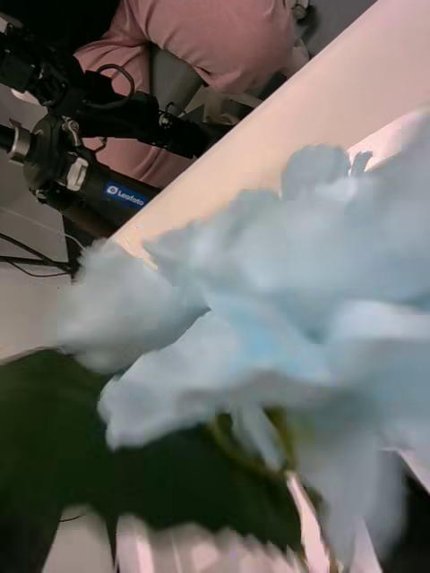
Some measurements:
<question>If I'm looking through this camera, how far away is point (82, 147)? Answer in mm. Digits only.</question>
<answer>492</answer>
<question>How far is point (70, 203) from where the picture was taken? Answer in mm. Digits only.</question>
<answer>586</answer>
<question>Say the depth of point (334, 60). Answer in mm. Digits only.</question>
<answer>278</answer>
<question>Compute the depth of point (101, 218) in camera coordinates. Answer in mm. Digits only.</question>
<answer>637</answer>
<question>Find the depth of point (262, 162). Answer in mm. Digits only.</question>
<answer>319</answer>
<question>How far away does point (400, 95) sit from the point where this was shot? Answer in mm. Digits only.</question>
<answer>244</answer>
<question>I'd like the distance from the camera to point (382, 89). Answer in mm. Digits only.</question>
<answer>253</answer>
